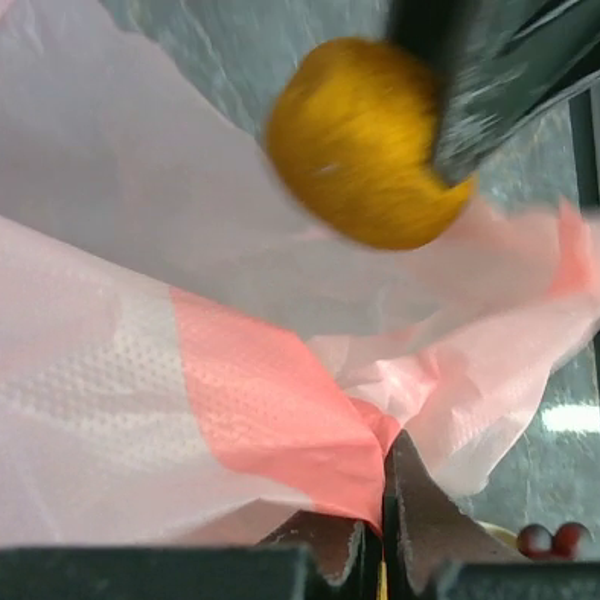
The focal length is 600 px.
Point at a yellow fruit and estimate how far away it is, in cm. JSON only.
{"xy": [354, 121], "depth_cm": 15.2}
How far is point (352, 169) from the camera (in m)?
0.157
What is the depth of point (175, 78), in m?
0.353
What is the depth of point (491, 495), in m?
0.384
